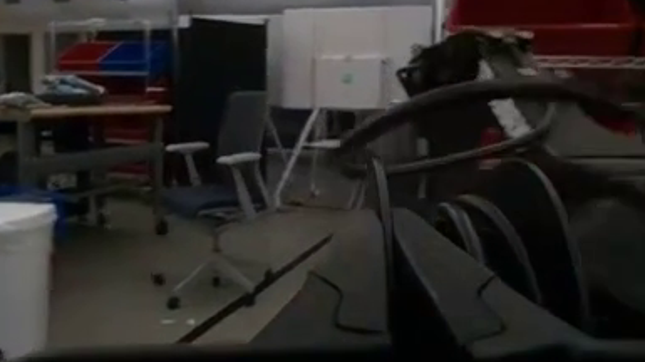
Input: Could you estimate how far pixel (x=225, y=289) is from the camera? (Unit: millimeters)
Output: around 3099 millimeters
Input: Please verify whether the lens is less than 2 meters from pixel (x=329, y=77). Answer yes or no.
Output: no
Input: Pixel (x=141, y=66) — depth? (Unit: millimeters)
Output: around 4782 millimeters
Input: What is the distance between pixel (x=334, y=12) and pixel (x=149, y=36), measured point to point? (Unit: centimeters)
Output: around 167.2 centimeters
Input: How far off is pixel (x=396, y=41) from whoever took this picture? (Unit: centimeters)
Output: around 468.6 centimeters
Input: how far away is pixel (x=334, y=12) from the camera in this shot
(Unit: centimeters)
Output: around 484.0 centimeters
